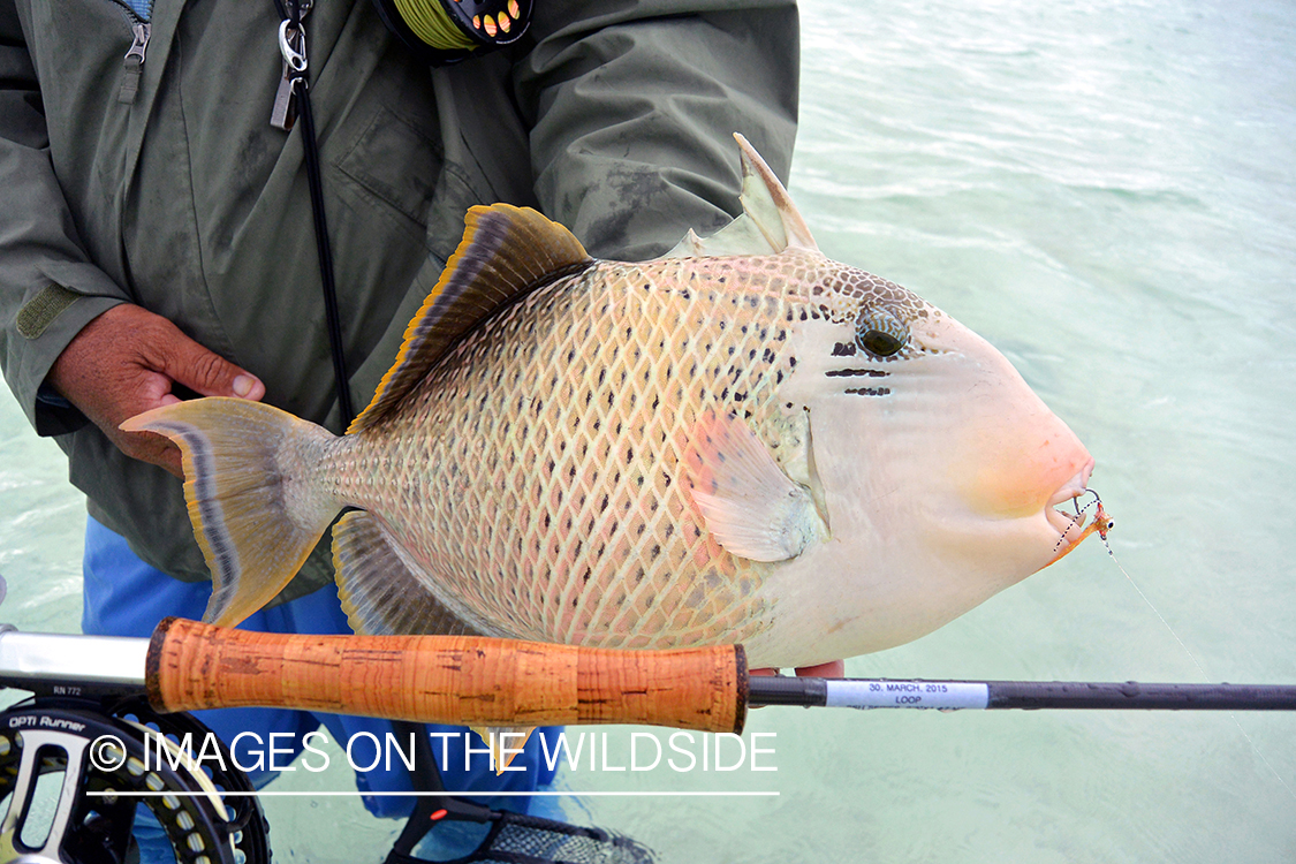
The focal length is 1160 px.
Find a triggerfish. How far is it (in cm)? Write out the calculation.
Location: (651, 456)
Endpoints: (130, 425), (1078, 440)
Size in pixels = √((1078 − 130)² + (440 − 425)²) = 948 px
Actual size ≈ 47.0 cm
Depth = focal length × actual size / size in pixels = 1160 × 47.0 / 948 = 57.5 cm
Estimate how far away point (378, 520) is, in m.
0.667
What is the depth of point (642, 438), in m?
0.561
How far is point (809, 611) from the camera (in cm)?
55.8
